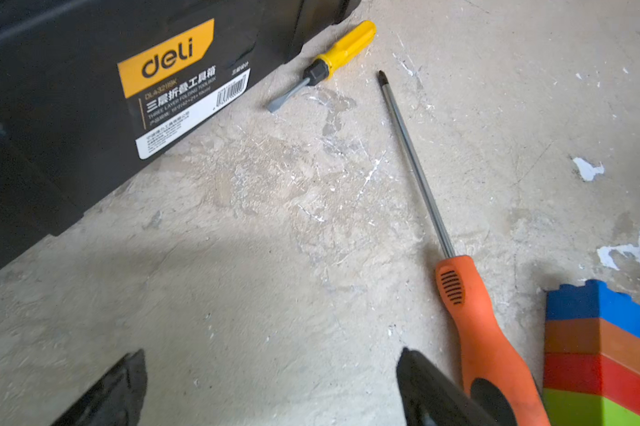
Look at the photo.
- Judged from the camera's view, is the sentence 'the yellow-handled screwdriver at x=357, y=39 is not on the gripper's left' false or true?
- true
- Judged from the camera's view, is the sentence 'the yellow-handled screwdriver at x=357, y=39 is not on the gripper's left' false or true?
- true
- If the orange-handled screwdriver at x=496, y=375 and the yellow-handled screwdriver at x=357, y=39 were towed in a line straight toward the camera, would the yellow-handled screwdriver at x=357, y=39 be in front?
- no
- Taking min over x of the image's centre point and the black toolbox at x=86, y=41, which would be picked, the centre or the object?
- the object
